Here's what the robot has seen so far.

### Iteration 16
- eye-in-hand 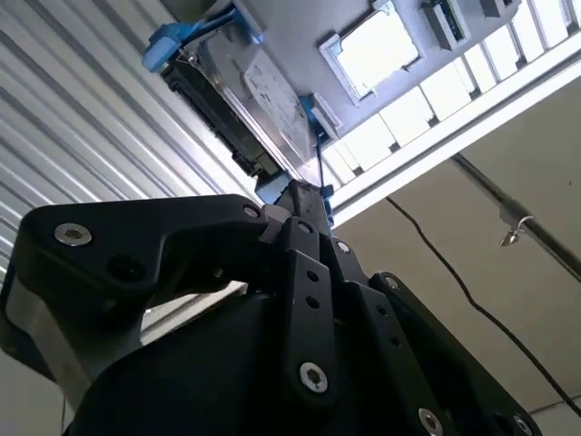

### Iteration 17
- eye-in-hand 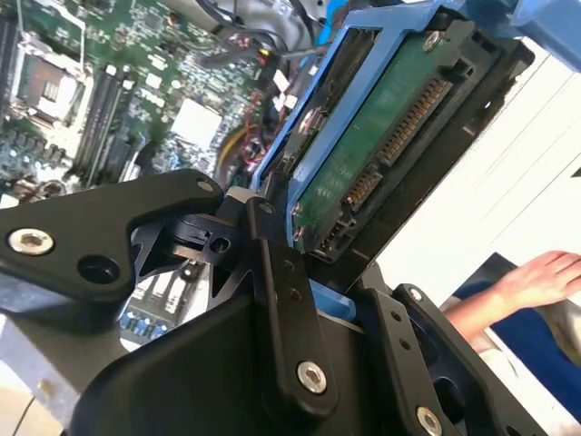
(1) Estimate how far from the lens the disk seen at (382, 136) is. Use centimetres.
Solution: It's about 9.9 centimetres away.
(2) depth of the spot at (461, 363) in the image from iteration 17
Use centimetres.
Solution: Estimated at 9.5 centimetres.
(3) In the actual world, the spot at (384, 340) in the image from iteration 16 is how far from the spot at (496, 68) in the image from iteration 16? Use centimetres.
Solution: Looks like 30.6 centimetres.
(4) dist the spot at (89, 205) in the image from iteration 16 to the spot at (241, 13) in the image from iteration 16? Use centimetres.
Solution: roughly 22.4 centimetres
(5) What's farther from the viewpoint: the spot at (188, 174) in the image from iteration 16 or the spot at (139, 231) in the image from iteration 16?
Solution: The more distant is the spot at (188, 174) in the image from iteration 16.
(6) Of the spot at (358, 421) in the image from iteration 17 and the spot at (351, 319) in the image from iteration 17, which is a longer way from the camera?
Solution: The spot at (351, 319) in the image from iteration 17 sits farther back.
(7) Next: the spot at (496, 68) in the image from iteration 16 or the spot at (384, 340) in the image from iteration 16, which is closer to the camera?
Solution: I'd say the spot at (384, 340) in the image from iteration 16.
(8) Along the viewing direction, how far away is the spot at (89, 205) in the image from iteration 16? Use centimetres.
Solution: 8.2 centimetres, roughly.
